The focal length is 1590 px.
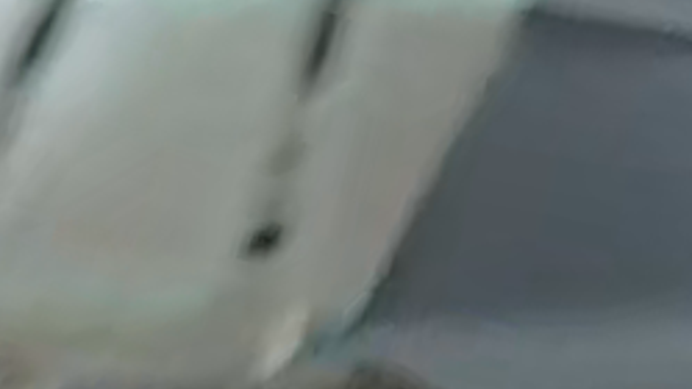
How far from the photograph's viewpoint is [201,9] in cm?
138.7

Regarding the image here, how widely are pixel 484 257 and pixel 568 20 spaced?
269 millimetres

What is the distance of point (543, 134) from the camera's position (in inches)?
44.36

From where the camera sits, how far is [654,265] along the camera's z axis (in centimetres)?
103.4

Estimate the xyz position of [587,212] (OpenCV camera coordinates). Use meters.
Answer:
(0.163, 0.012, 1.068)

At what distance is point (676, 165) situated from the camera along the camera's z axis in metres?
1.088

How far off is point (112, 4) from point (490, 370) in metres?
0.602

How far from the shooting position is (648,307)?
3.263 feet

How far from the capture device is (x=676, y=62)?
3.909 ft

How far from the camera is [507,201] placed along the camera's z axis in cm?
108.6

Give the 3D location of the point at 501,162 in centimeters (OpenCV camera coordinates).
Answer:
(10.9, -2.3, 111.5)

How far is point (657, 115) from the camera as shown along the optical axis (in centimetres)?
113.8

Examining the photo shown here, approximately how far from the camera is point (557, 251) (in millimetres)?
1054

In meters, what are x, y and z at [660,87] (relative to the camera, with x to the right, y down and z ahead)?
(0.233, -0.080, 1.170)

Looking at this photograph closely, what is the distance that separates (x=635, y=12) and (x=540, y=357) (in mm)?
388
